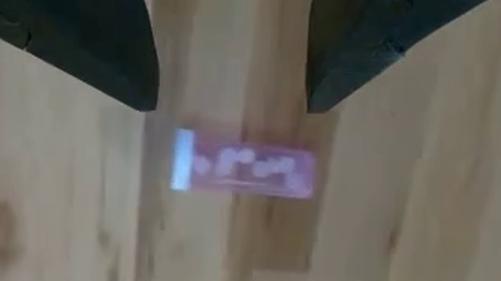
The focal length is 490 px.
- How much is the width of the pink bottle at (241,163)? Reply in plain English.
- About 24 millimetres across.
